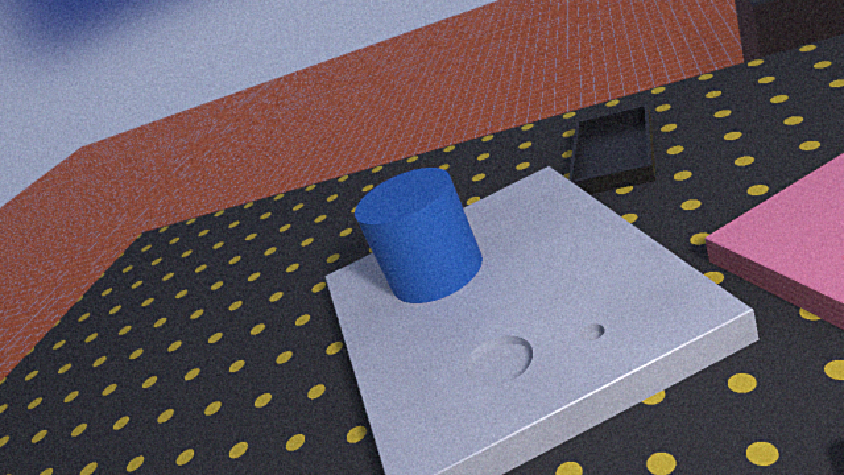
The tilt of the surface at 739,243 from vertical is 89 degrees.
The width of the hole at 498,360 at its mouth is 3.1 cm.
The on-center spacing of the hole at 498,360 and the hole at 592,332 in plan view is 4.3 cm.
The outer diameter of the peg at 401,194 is 5.4 cm.
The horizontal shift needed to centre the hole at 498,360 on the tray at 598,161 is 20.8 cm.
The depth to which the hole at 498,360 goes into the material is 0.5 cm.
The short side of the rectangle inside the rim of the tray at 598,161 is 4.6 cm.
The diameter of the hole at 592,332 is 1.1 cm.
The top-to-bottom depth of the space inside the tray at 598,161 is 0.9 cm.
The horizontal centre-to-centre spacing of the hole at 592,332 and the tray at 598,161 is 19.2 cm.
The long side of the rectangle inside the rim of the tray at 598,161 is 8.5 cm.
